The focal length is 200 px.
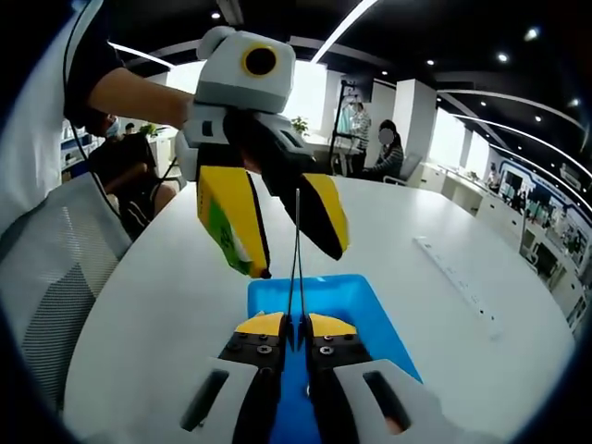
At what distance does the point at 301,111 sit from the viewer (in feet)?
11.224

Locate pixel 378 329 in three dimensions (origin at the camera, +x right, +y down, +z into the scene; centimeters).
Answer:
(7.6, 9.7, 15.3)

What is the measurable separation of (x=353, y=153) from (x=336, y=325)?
92.69 inches

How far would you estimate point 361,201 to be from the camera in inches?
21.59

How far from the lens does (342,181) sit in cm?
70.4

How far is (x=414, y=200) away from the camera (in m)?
0.658

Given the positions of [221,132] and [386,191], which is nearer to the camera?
[221,132]

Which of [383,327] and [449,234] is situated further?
[449,234]

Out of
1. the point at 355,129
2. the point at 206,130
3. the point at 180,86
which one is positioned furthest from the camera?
the point at 180,86

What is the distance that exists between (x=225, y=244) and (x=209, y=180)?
0.030 metres

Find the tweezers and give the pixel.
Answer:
[296, 260]

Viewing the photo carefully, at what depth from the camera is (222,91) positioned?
0.107 metres

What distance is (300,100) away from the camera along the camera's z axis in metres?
3.322

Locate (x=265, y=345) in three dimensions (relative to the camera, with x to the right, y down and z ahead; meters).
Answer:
(-0.014, 0.051, 0.072)

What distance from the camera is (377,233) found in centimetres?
39.0

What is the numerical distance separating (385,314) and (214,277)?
20.8cm

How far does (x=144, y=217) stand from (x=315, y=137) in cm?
274.5

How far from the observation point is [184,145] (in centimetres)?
8.8
